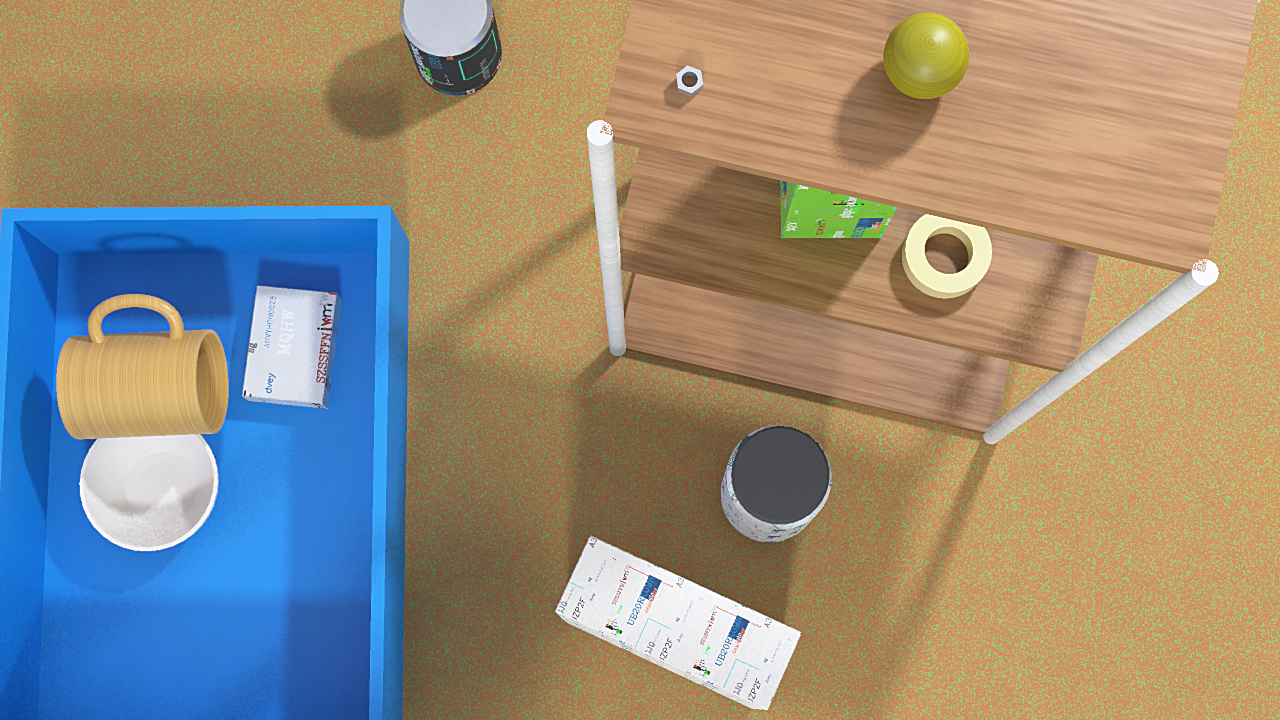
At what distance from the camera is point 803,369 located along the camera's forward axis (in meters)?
1.594

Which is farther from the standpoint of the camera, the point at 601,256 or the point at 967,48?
the point at 601,256

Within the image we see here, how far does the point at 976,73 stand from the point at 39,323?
87.2 cm

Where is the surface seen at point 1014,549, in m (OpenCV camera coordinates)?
(0.302, 0.153, 1.579)

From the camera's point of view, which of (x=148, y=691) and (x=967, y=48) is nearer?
(x=967, y=48)

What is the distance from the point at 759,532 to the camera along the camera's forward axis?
150.5 cm

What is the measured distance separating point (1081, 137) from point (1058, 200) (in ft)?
0.116

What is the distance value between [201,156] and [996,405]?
0.690m

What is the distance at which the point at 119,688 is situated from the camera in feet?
5.116

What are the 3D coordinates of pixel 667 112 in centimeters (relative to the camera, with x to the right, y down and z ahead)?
(1.4, -12.6, 99.9)

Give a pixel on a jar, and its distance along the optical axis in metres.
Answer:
[775,483], 1.442 metres

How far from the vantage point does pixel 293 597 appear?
1.571 m

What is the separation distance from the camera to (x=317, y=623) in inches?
61.71

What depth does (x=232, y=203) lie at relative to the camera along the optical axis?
1.630 m

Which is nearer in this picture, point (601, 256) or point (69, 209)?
point (601, 256)

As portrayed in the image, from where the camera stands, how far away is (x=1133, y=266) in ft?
5.309

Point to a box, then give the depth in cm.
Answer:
(677, 624), 136.5 cm

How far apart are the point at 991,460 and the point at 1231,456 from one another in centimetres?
19.5

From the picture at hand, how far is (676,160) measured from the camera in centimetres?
130.9
